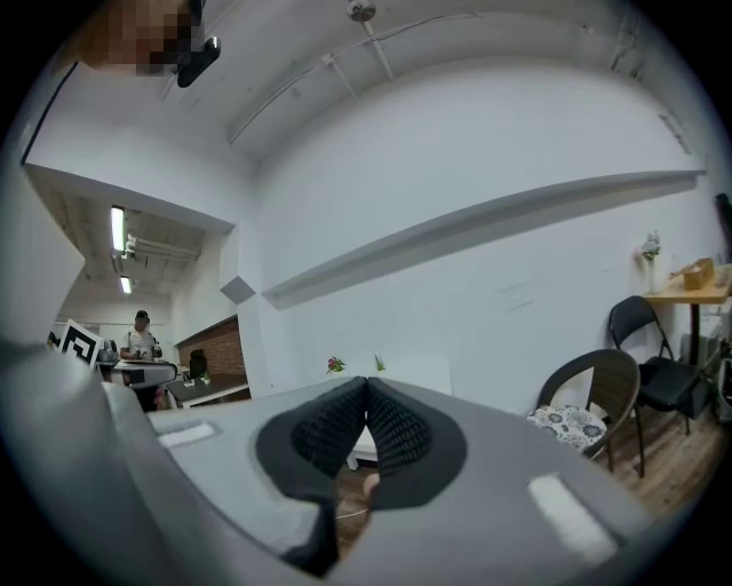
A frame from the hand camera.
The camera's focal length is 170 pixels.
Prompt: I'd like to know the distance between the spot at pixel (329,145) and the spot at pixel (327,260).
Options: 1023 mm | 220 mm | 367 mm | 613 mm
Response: 1023 mm

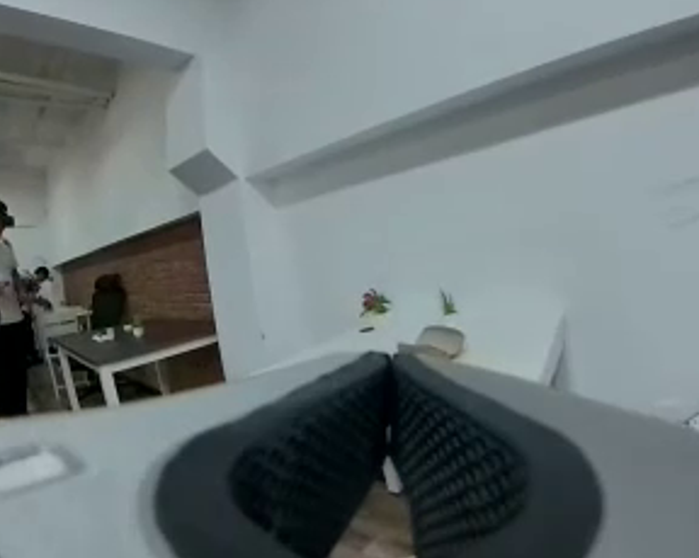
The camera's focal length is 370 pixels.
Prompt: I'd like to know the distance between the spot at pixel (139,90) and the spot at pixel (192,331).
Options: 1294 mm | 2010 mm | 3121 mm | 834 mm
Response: 2010 mm

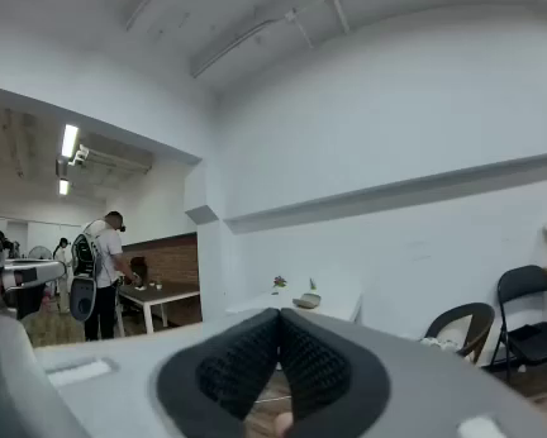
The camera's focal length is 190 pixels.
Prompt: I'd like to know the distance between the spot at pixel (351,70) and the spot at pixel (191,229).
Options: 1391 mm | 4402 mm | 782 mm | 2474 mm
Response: 2474 mm

